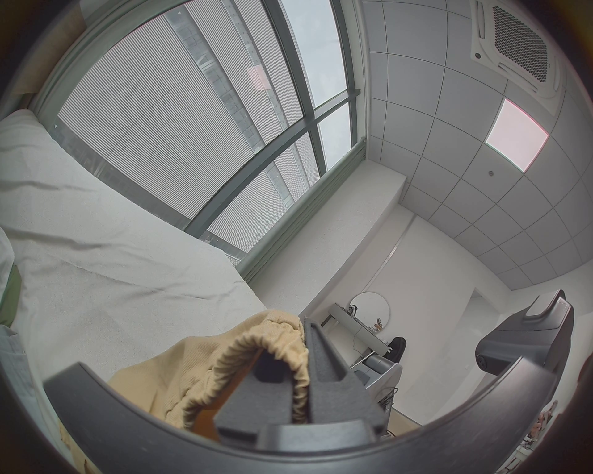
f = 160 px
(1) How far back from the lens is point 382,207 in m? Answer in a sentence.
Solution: Relative to the camera, point 382,207 sits at a depth of 2.10 metres.
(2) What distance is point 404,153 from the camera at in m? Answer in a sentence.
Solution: The picture puts point 404,153 at a depth of 1.86 metres.
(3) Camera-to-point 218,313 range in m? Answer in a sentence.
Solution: The distance between the lens and point 218,313 is 0.67 metres.
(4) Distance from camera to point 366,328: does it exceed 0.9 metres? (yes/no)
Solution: Yes
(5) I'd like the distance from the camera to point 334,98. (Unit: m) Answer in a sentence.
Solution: The camera sees point 334,98 at a depth of 1.55 metres.
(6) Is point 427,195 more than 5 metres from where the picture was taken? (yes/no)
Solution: No
